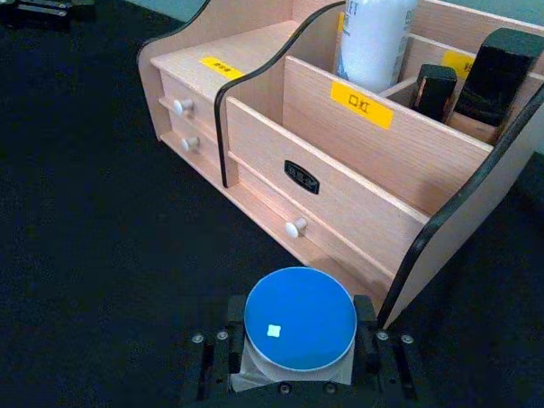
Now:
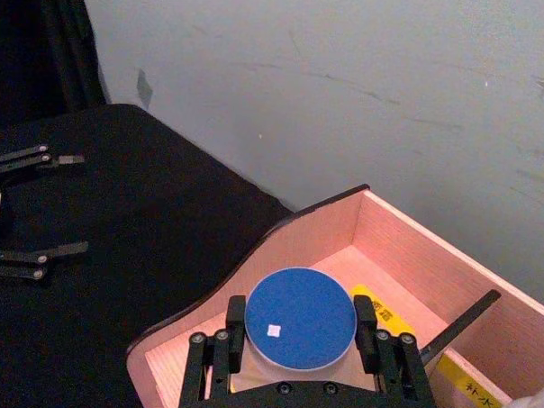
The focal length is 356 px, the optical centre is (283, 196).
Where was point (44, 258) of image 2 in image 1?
[63, 5]
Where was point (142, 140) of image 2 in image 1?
[110, 12]
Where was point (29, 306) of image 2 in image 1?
[45, 102]
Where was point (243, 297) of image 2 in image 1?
on the gripper
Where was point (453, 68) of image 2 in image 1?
out of view
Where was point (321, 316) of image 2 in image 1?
moved
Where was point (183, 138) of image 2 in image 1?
[147, 9]
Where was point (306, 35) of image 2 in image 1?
out of view
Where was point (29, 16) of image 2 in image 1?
out of view
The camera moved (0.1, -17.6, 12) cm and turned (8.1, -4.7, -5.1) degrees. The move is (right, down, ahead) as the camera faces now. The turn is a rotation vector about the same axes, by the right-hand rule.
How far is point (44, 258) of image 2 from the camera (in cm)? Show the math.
In image 1: (63, 5)
Lens distortion: small
With the camera's turn undone = (63, 5) rotated by (-8.1, 4.7, 5.1) degrees = (127, 57)
Shift in y = 57 - 258 = -201 px
Pixels from centre = 57 - 196 = -139 px
Depth = (focal length * move down - pixels from centre * move ahead) / shift = (356 * (-17.6) - (-139) * 12) / (-201) = (-6265.6 - (-1668)) / (-201) = -4597.6 / (-201) = 22.9 cm
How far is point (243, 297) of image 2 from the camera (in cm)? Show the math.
In image 1: it moves with the camera, so can't triangulate
Estimated depth ~ 15.2 cm
